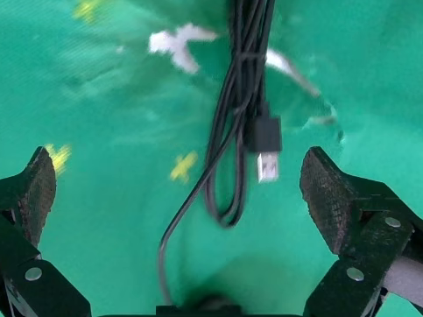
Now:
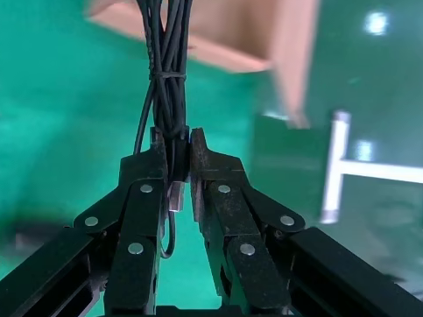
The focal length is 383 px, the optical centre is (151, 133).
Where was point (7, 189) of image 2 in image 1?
hidden
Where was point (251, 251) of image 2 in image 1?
on the gripper
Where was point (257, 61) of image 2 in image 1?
out of view
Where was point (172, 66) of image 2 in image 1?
moved
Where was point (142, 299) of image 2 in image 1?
on the gripper
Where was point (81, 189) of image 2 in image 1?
hidden
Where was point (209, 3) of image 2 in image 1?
out of view
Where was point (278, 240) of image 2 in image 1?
on the gripper
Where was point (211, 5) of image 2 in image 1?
out of view
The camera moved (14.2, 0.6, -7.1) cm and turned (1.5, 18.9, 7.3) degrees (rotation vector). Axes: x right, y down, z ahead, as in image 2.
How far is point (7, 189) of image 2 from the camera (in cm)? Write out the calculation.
Match in image 1: hidden, so can't triangulate
Depth by eye: about 29.4 cm
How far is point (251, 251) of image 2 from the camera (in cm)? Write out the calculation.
Match in image 1: it moves with the camera, so can't triangulate
Depth by eye: about 8.8 cm
